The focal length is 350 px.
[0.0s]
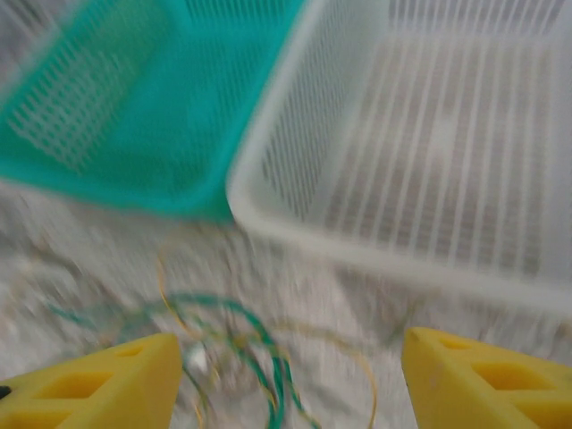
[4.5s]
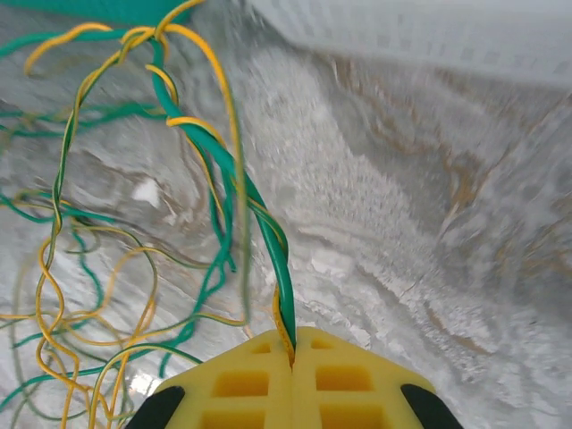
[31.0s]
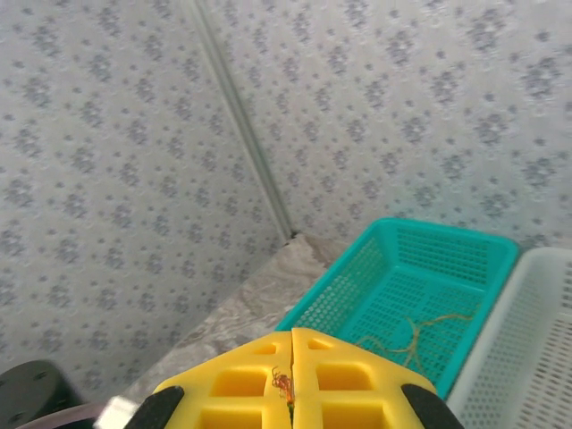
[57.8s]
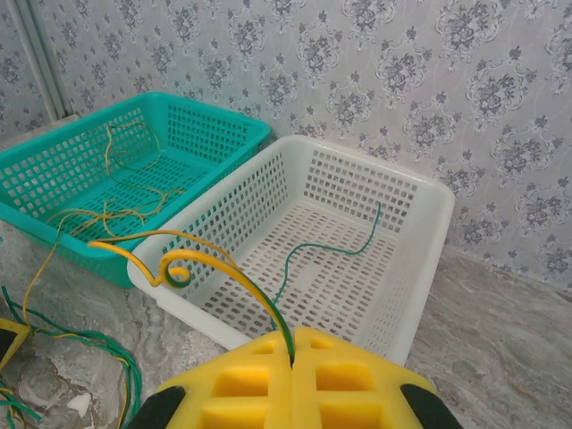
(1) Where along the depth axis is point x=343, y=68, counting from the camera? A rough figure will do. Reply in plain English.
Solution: I'd say 0.48 meters.
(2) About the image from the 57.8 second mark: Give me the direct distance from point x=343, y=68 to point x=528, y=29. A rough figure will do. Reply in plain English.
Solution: About 0.21 meters apart.
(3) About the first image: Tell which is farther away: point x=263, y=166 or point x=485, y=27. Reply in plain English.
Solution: The more distant is point x=485, y=27.
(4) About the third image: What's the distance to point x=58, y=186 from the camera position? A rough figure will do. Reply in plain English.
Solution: Around 0.62 meters.
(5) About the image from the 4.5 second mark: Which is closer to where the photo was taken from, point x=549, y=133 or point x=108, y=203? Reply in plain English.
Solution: Closer: point x=549, y=133
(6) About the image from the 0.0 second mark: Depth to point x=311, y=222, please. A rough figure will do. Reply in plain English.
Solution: About 0.31 meters from the camera.
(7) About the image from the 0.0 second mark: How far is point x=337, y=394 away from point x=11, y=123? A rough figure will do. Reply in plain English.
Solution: About 0.38 meters, straight-line.
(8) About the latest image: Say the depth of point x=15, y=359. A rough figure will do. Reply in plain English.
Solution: Roughly 0.35 meters from the viewpoint.
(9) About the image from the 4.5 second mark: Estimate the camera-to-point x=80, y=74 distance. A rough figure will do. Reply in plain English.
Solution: Close to 0.27 meters.
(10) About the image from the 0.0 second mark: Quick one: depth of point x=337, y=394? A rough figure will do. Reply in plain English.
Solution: Looks like 0.26 meters.
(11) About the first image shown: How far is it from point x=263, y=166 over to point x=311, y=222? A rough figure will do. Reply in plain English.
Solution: 0.09 meters or so.
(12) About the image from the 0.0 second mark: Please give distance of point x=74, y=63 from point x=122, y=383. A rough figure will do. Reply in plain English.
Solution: 0.42 meters
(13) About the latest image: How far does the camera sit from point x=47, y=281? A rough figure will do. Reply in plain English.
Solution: I'd say 0.43 meters.
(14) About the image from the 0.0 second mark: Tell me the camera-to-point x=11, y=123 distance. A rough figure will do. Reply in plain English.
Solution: Depth: 0.33 meters.
